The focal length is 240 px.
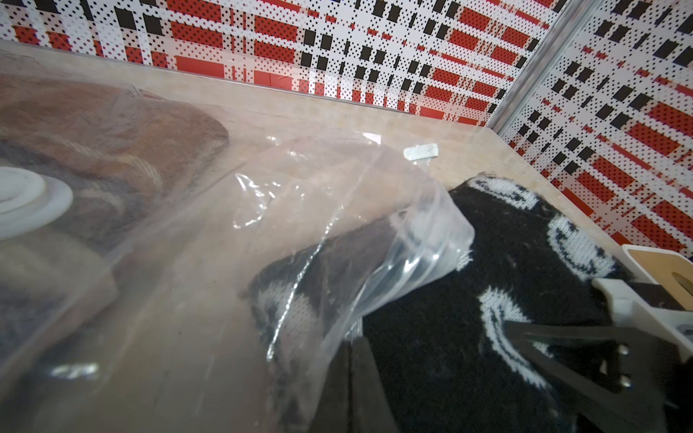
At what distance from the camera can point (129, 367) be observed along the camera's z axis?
134 millimetres

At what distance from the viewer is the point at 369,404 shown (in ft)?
0.21

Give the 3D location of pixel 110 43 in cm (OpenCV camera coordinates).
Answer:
(-34.6, -23.2, 35.1)

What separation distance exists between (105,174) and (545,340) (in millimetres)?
296

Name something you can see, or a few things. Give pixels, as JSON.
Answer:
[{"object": "clear vacuum bag", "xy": [209, 232]}]

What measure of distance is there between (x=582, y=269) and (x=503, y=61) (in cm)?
53.7

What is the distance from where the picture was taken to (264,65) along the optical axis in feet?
1.42

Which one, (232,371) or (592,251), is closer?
(232,371)

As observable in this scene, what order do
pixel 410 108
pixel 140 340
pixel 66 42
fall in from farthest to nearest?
pixel 410 108
pixel 66 42
pixel 140 340

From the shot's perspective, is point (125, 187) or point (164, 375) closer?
point (164, 375)

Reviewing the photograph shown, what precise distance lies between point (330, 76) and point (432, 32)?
218mm

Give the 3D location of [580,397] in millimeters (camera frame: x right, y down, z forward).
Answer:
(125, 93, 131)

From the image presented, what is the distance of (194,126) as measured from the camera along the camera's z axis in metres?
0.23

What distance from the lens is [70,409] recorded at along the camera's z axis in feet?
0.39

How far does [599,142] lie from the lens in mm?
489

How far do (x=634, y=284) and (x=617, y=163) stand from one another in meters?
0.41

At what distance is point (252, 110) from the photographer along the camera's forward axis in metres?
0.34

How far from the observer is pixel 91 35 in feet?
1.11
